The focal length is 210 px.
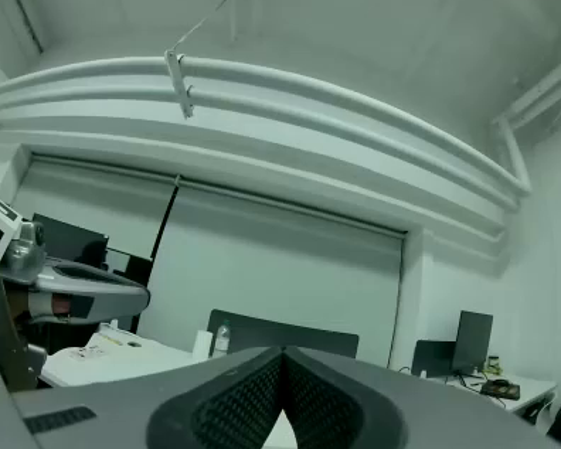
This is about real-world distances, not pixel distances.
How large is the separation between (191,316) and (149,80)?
1682mm

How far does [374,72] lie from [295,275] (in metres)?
1.962

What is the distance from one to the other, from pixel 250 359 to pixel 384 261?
5.294ft

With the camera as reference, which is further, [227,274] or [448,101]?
[448,101]

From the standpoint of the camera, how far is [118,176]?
1426 mm

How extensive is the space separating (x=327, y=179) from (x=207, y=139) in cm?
83.4

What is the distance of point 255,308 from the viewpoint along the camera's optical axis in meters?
1.273

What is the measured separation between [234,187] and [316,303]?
96.3cm

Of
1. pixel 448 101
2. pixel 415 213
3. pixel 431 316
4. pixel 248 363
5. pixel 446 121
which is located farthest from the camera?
pixel 446 121

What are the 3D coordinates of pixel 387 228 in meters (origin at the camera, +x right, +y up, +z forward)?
(0.819, -0.024, 1.534)

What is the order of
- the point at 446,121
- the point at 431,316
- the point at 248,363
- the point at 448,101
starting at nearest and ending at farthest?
1. the point at 248,363
2. the point at 431,316
3. the point at 448,101
4. the point at 446,121

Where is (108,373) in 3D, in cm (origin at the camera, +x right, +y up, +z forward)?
(-52.0, -42.8, 45.3)

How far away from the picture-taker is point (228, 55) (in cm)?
180.8

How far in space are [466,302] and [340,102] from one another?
1.725 meters

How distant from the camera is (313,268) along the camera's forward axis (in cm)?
139.7

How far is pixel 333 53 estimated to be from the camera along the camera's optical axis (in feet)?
5.397

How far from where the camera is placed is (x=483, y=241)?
4.892 ft

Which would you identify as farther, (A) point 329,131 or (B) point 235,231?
(B) point 235,231

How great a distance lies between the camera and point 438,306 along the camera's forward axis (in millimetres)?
1250

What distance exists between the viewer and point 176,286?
4.106ft

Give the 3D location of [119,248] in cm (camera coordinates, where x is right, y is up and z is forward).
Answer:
(-111.1, -14.8, 128.8)

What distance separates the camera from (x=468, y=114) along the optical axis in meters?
1.668
